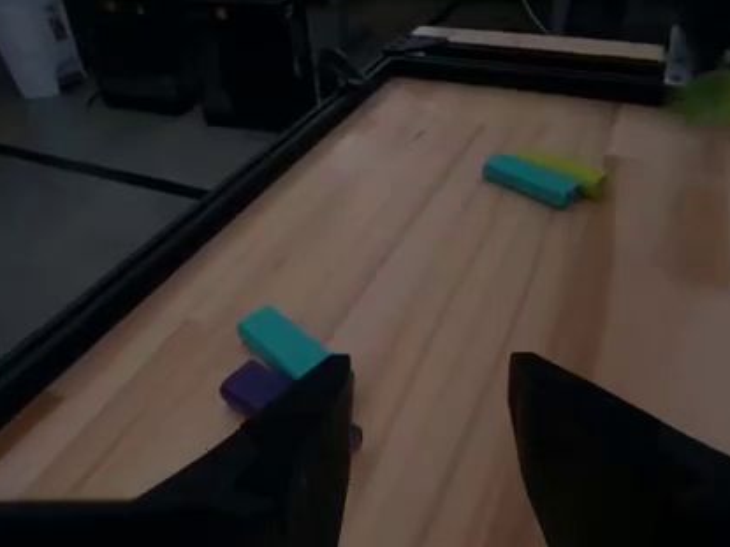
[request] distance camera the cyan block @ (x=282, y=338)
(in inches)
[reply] 12.5 in.
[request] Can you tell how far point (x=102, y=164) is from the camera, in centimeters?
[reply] Somewhere near 236.2 cm.
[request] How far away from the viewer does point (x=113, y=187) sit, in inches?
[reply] Estimated at 87.0 in.
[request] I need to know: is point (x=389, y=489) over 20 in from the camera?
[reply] No
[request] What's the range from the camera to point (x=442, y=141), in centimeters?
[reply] About 51.7 cm.
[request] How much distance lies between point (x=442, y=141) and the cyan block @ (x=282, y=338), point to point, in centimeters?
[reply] Looks like 27.9 cm.
